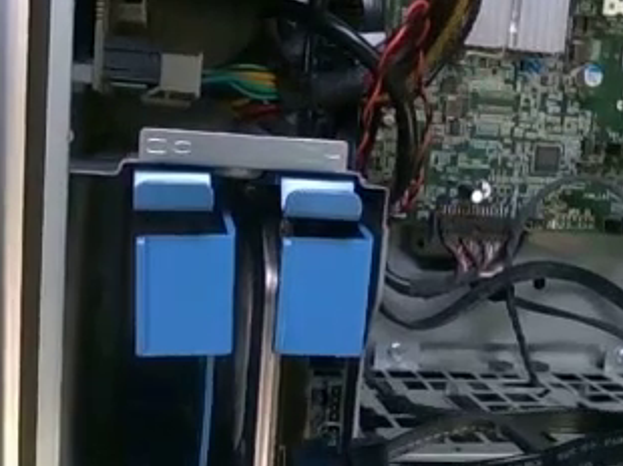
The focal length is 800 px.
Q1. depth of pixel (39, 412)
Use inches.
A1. ~6.0 in

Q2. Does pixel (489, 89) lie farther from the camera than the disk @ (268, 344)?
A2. yes

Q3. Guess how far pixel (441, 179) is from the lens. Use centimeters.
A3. ~31.8 cm

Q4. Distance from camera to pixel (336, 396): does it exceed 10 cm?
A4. yes

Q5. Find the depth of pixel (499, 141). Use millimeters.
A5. ~321 mm

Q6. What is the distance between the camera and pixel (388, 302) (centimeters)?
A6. ~33.0 cm

